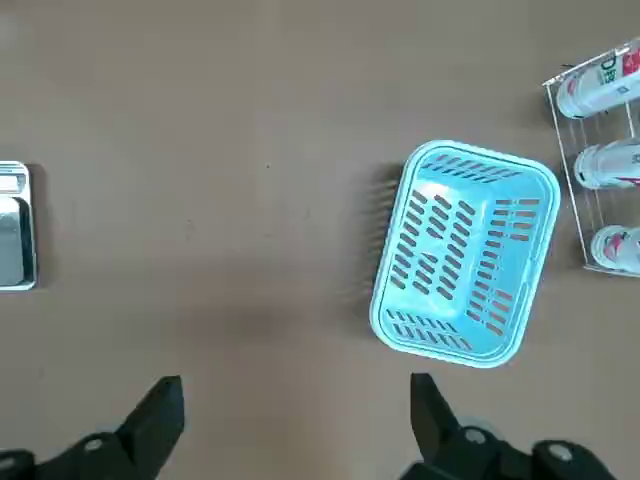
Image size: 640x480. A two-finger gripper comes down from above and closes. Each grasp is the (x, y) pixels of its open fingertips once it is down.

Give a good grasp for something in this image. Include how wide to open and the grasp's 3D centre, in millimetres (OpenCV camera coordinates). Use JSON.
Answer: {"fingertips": [[377, 237], [401, 243]], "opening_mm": 34, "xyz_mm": [92, -2, 526]}

